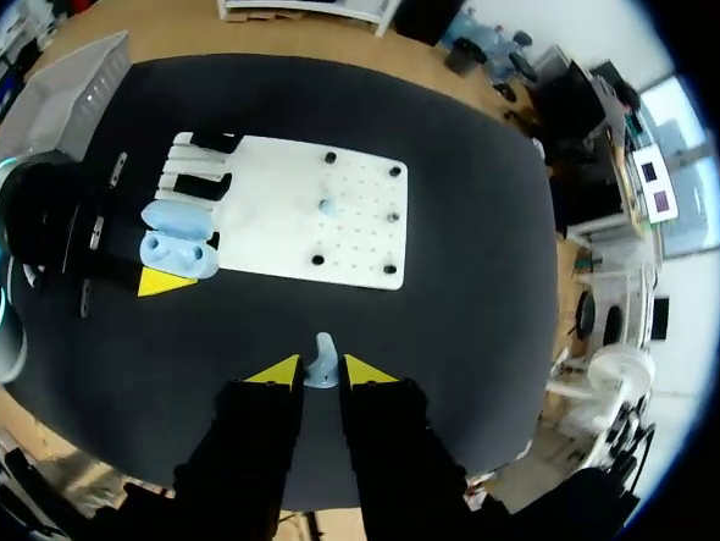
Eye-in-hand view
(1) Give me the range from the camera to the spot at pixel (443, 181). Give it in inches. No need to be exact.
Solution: 13 in.
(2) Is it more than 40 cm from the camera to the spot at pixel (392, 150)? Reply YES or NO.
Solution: NO.
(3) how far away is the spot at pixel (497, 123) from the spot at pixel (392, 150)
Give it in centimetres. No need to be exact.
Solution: 28 cm.
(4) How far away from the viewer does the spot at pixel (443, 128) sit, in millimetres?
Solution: 346 mm.
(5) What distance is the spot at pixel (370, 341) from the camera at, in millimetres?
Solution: 284 mm.
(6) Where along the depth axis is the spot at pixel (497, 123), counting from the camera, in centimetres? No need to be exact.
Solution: 39 cm.
